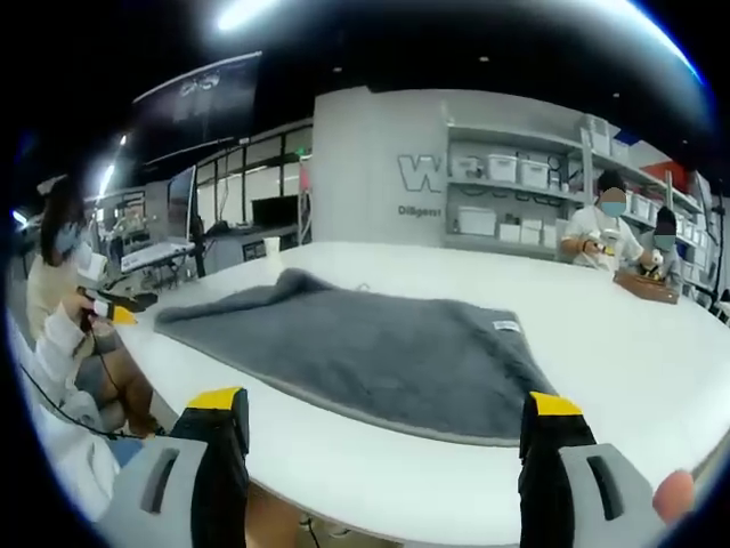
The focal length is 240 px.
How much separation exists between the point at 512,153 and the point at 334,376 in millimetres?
3004

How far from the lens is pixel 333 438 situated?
0.190 meters

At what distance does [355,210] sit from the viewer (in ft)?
9.760

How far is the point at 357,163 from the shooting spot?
2.757m

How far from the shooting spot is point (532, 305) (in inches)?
19.46

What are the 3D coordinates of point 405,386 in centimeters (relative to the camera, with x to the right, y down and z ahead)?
(3.1, 11.6, 25.7)

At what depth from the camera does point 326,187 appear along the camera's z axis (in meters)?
2.947

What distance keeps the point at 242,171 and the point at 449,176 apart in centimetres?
390.9

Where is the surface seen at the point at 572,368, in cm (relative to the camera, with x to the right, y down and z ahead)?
(29.1, 12.5, 25.9)

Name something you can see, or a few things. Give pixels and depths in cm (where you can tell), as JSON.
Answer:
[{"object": "table", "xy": [616, 354]}, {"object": "small white tag", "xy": [505, 327], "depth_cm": 38.0}]

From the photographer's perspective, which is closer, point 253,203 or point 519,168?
point 519,168

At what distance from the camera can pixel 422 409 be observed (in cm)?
22.1

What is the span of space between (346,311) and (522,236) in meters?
2.403

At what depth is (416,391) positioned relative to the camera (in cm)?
24.9

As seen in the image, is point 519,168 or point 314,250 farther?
point 519,168

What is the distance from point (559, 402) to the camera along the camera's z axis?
76 mm

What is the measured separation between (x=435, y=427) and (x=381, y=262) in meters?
0.730

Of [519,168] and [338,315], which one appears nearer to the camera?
[338,315]
